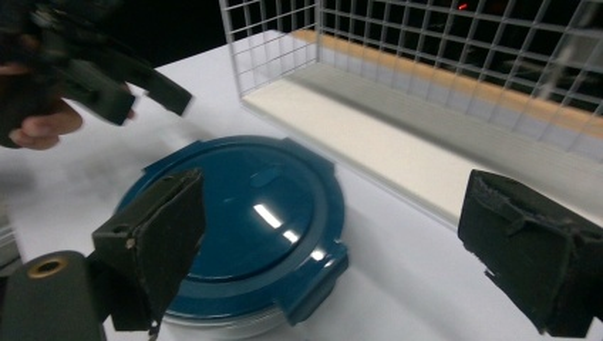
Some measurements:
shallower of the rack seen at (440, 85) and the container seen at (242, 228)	the container
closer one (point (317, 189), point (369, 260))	point (317, 189)
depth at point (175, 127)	0.384 metres
